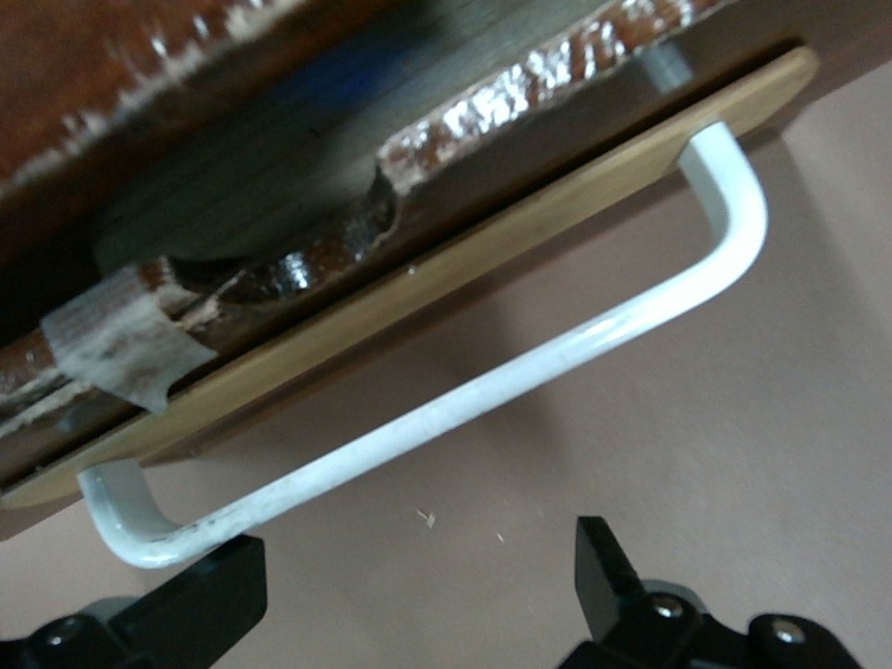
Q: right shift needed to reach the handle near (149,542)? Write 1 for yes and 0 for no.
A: 0
